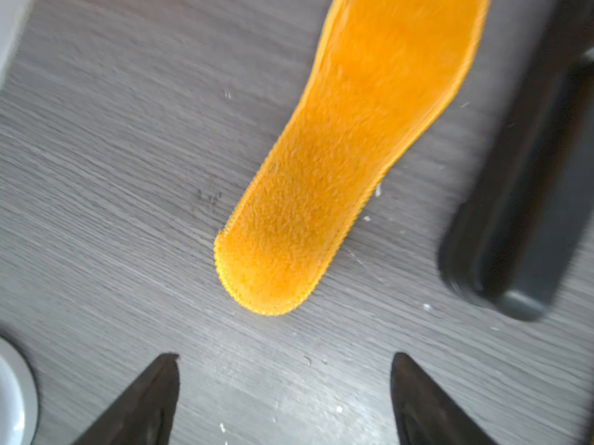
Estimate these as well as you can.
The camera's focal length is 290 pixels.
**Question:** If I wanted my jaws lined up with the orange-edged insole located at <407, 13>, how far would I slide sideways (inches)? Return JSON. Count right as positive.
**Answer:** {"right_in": 2.7}

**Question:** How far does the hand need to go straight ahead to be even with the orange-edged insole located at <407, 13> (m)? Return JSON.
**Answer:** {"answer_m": 0.118}

